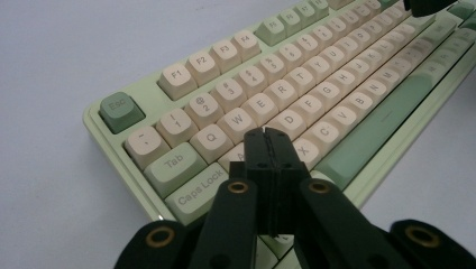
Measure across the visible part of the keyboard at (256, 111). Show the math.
Actual size: about 25.0 cm
Opposite edges: (87, 129), (453, 91)
Apparent size = sqrt((453 - 87)^2 + (129 - 91)^2) = 368 px
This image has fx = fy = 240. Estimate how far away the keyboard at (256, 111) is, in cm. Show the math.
Distance from the camera = focal length * actual size / apparent size = 240 * 25.0 / 368 = 16.3 cm
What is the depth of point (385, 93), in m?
0.164
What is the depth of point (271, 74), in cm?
16.0
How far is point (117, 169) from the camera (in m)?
0.124
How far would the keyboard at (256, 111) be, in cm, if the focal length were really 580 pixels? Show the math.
Distance from the camera = focal length * actual size / apparent size = 580 * 25.0 / 368 = 39.4 cm
